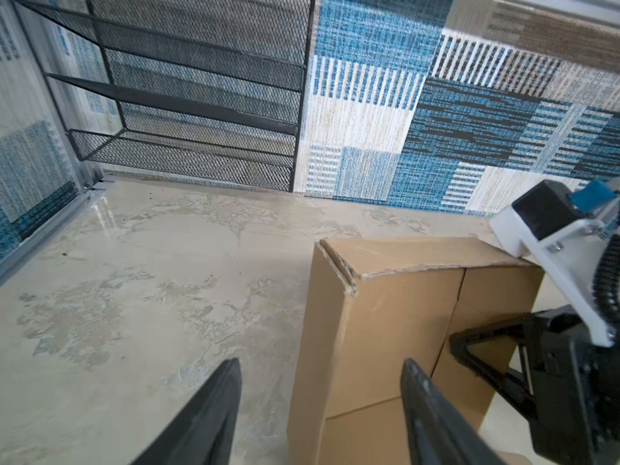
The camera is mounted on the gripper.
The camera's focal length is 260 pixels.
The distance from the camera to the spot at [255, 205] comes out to 20.5 inches.
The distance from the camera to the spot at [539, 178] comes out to 23.9 inches.
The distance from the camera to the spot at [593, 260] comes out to 5.8 inches.
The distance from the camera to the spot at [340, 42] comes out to 17.3 inches.
